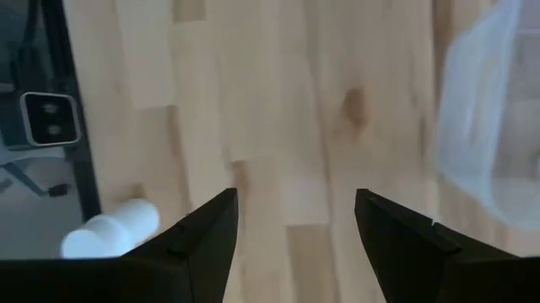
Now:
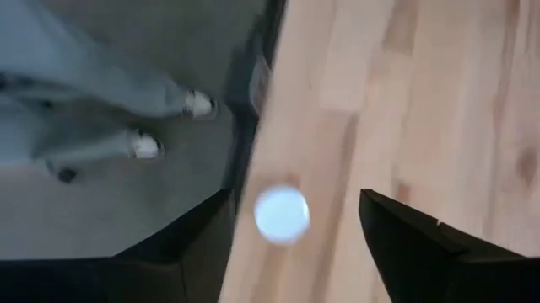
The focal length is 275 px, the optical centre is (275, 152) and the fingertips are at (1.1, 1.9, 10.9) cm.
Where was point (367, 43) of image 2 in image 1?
[158, 25]
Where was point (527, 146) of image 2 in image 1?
[351, 88]
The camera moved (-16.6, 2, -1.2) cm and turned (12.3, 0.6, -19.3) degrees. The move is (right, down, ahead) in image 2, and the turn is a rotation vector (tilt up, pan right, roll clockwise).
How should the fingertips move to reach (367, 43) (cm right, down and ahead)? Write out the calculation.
In image 1: (158, 25)
Lens distortion: small
With the camera's turn undone = (158, 25) rotated by (-12.3, -0.6, 19.3) degrees = (200, 61)
Parallax in x = 200 - 367 = -167 px
Pixels from centre = 200 - 275 = -75 px
Depth = (focal length · move right - pixels from centre · move ahead) / parallax = (275 · (-16.6) - (-75) · (-1.2)) / (-167) = (-4565 - 90) / (-167) = -4655 / (-167) = 27.9 cm
Right of the camera ≈ 9.4 cm
Down from the camera ≈ -11.2 cm
From the fingertips = (right, down, depth) - fingertips = (9.4, -11.2, 27.9) - (1.1, 1.9, 10.9) = (8.3, -13.1, 17.0) cm
Between the fingers? no
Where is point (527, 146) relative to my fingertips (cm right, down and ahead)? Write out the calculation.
In image 1: (351, 88)
Lens distortion: small
With the camera's turn undone = (351, 88) rotated by (-12.3, -0.6, 19.3) degrees = (354, 175)
Parallax in x = 354 - 527 = -173 px
Pixels from centre = 354 - 275 = 79 px
Depth = (focal length · move right - pixels from centre · move ahead) / parallax = (275 · (-16.6) - 79 · (-1.2)) / (-173) = (-4565 - (-94.8)) / (-173) = -4470.2 / (-173) = 25.8 cm
Right of the camera ≈ 24.0 cm
Down from the camera ≈ -0.5 cm
From the fingertips = (right, down, depth) - fingertips = (24.0, -0.5, 25.8) - (1.1, 1.9, 10.9) = (22.9, -2.4, 14.9) cm
Between the fingers? no
